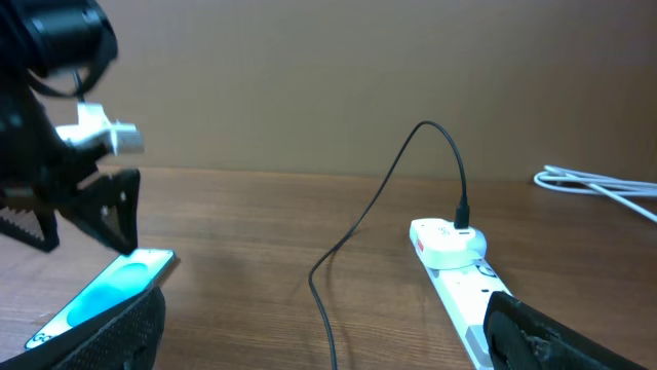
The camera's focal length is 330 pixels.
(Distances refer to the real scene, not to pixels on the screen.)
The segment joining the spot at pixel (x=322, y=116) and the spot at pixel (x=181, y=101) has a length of 27 centimeters.
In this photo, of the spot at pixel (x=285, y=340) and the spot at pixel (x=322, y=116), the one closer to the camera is the spot at pixel (x=285, y=340).
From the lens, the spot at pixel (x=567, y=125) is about 57 centimeters away.
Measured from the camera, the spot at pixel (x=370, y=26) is 53 centimeters away.
